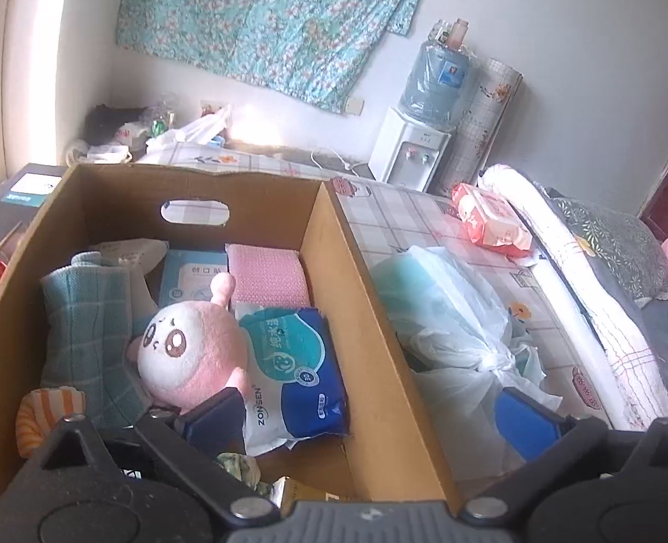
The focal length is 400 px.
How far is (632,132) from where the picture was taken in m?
2.00

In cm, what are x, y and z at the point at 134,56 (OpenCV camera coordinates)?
(-102.6, -109.1, 162.3)

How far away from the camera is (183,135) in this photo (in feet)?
5.16

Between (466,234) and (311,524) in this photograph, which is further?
(466,234)

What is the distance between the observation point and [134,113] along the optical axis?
65.81 inches

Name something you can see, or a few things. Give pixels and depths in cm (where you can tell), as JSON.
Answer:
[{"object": "pink cloth", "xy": [267, 276]}, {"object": "pink plush toy", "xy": [189, 345], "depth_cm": 22.4}, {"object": "blue wipes pack", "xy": [293, 367], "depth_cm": 29.1}, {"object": "cardboard box", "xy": [360, 308]}, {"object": "water dispenser", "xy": [412, 147]}, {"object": "red wipes pack", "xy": [491, 219], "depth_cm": 65.8}]

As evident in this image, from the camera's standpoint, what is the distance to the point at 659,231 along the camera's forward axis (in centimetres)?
223.3

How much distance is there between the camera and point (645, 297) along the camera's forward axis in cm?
63.7

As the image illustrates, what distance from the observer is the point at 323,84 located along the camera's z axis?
1838 millimetres

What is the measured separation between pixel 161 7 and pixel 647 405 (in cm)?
222.6

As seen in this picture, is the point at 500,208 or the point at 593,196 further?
the point at 593,196

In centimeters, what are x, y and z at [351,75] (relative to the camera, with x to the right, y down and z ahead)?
(6.9, -97.9, 181.6)

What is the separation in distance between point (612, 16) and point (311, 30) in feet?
5.71

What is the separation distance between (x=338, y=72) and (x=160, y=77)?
90.3 centimetres

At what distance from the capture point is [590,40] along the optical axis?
1649mm

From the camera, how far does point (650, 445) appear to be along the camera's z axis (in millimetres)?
59

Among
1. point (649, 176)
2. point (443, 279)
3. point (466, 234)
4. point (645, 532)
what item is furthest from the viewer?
point (649, 176)

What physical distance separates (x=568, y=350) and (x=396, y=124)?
1561 millimetres
